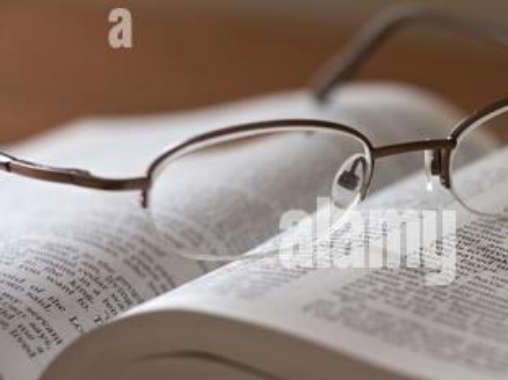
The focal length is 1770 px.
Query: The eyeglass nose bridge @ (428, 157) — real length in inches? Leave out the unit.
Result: 0.7
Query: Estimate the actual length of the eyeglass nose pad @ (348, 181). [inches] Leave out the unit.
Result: 0.5
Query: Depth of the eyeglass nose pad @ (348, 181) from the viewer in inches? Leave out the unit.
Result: 16.1
